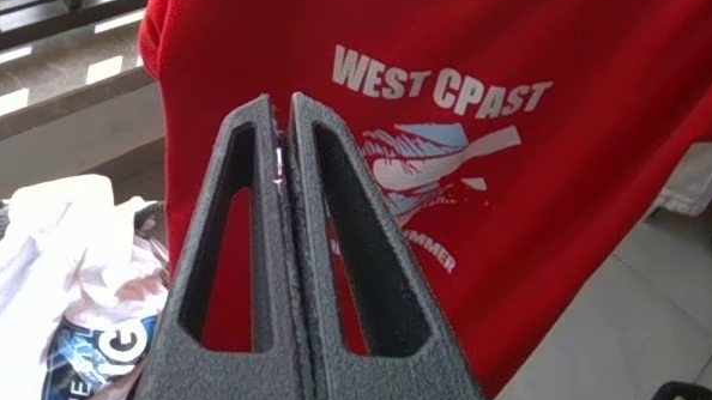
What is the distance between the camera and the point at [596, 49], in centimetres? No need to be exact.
52
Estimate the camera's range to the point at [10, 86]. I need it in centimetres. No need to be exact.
119
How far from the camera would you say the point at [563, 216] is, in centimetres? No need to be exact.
59
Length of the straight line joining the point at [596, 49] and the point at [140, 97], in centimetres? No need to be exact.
105
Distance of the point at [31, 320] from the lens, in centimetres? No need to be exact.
81
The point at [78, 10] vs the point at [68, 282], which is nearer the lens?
point at [68, 282]
